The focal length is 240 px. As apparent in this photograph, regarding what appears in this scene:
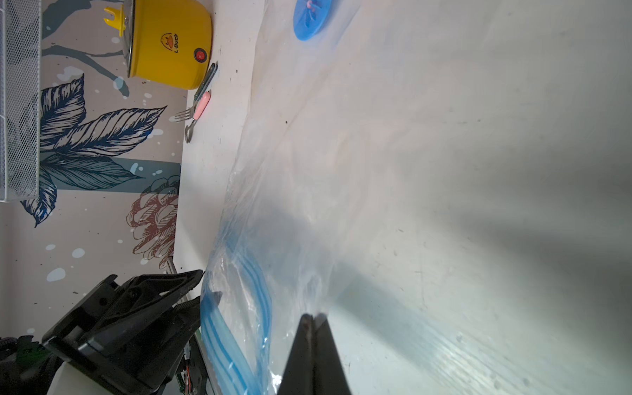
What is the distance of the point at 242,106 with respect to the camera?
333 mm

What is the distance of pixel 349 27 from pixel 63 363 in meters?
0.35

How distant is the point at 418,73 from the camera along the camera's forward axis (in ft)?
0.46

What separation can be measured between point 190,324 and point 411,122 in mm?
251

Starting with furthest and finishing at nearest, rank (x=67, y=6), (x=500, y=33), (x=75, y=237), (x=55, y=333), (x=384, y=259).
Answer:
(x=75, y=237)
(x=67, y=6)
(x=55, y=333)
(x=384, y=259)
(x=500, y=33)

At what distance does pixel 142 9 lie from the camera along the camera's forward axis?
36.3 cm

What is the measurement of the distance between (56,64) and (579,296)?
827 mm

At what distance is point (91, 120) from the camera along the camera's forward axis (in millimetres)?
547

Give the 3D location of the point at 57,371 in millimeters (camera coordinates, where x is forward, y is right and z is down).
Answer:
(202, -220, 137)

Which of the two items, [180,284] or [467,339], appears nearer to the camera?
[467,339]

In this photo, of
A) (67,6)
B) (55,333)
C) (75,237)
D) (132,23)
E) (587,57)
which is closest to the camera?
(587,57)

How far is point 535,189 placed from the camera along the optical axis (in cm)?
10.3

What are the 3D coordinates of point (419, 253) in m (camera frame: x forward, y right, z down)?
(0.141, 0.061, 0.030)

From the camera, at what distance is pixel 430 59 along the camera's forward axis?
0.446 ft

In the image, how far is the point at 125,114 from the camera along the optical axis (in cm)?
58.3

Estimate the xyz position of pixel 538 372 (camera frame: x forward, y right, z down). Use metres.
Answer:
(0.103, 0.094, 0.069)

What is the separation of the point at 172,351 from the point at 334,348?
0.21m

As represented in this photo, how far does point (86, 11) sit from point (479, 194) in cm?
79.1

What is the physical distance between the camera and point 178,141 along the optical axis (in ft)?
2.19

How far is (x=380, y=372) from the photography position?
0.16 metres

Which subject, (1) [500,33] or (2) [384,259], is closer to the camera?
(1) [500,33]

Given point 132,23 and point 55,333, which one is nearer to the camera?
point 55,333

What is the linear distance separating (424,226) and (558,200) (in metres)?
0.06
